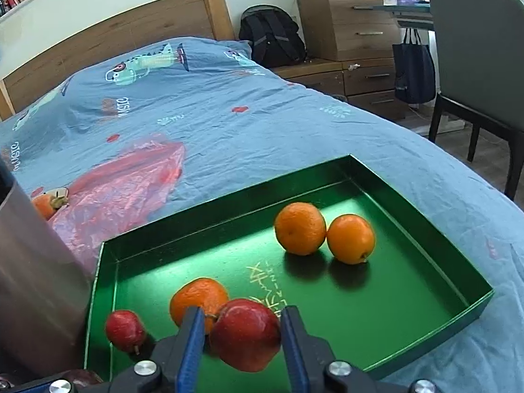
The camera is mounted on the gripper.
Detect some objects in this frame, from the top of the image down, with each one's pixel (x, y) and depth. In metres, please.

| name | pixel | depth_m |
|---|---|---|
| black backpack | [272, 35] | 1.297 |
| dark blue tote bag | [415, 82] | 1.141 |
| wooden drawer cabinet | [331, 83] | 1.360 |
| wooden drawer cabinet | [385, 104] | 1.470 |
| orange fruit | [299, 227] | 0.231 |
| orange fruit | [351, 239] | 0.214 |
| orange fruit | [208, 294] | 0.200 |

